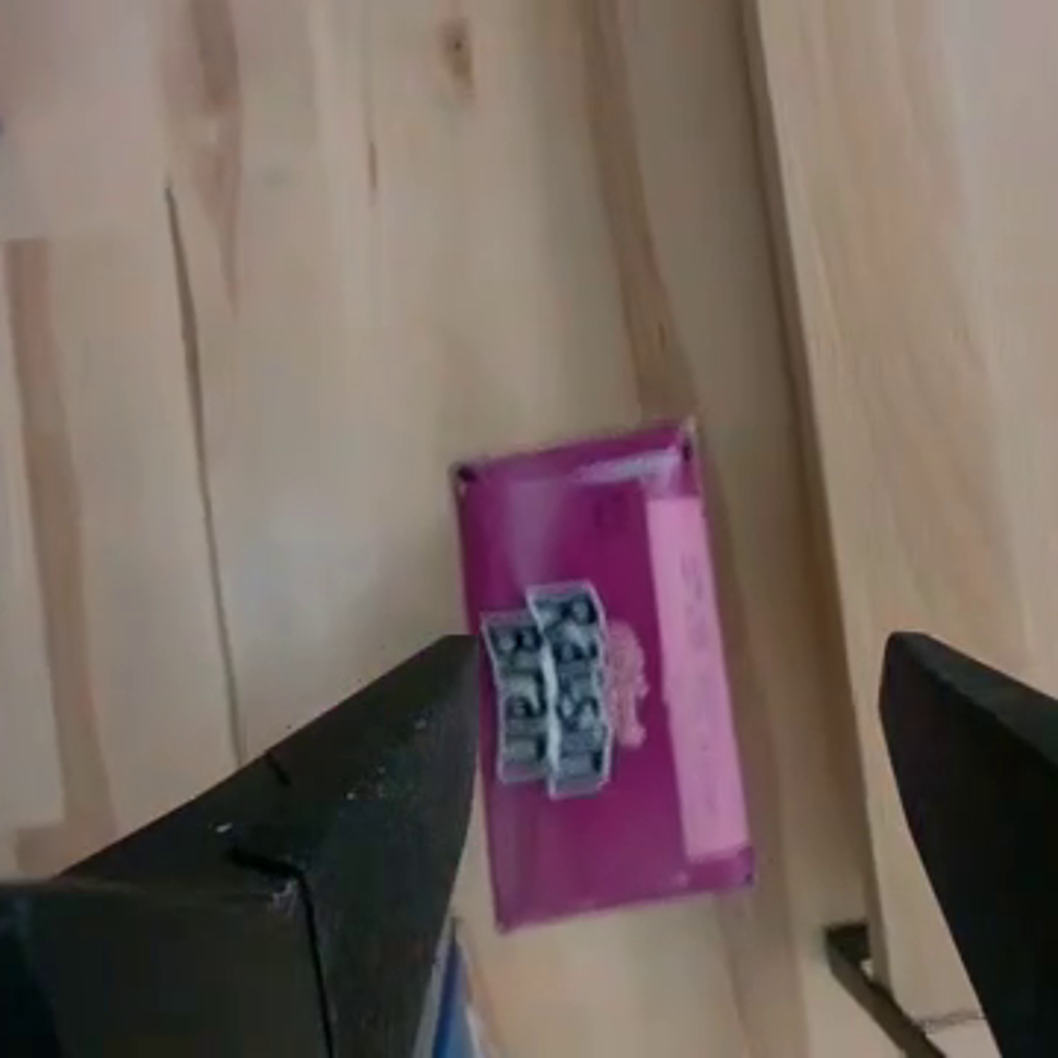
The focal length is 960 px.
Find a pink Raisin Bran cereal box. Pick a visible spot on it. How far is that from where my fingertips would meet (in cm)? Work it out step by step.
Where the fingertips would meet: pixel (705, 687), depth ~ 10.9 cm
Pink Raisin Bran cereal box: pixel (592, 592), depth ~ 14.3 cm
Forward = object depth - fingertip depth = 14.3 - 10.9 = 3.4 cm
Right of the fingertips ~ -1.4 cm
Down from the fingertips ~ -0.9 cm
Straight-line distance = sqrt(forward**2 + right**2 + down**2) = sqrt(3.4**2 + (-1.4)**2 + (-0.9)**2) = 3.8 cm
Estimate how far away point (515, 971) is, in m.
0.258
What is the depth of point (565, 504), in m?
0.144
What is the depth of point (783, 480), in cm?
27.5
